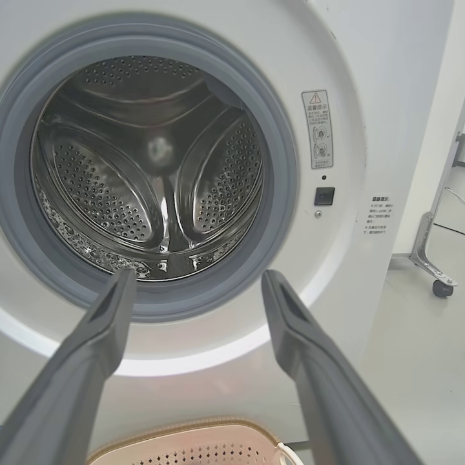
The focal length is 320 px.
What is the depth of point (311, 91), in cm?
27.8
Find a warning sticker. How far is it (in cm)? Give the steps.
Position in the image: (314, 99)
Edges: (314, 90), (324, 167)
Apparent span = sqrt((324 - 314)^2 + (167 - 90)^2) = 78 px
Actual span ≈ 7.0 cm
Depth = focal length * actual span / apparent span = 320 * 7.0 / 78 = 28.7 cm
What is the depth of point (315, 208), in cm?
32.6
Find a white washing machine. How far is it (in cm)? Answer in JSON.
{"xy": [251, 86], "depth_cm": 29.0}
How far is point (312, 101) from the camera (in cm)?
28.2
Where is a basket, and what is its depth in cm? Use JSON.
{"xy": [188, 436], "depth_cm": 41.8}
